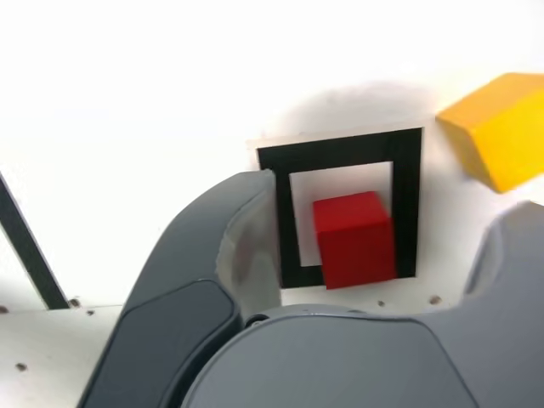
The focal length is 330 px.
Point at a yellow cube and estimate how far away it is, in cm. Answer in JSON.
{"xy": [505, 128], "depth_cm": 14.8}
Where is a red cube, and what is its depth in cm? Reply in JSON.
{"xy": [355, 238], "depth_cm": 17.7}
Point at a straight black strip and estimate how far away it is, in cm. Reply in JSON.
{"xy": [30, 252], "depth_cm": 24.1}
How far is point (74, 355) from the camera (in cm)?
28.6
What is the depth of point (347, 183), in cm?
20.5
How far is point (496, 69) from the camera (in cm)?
17.3
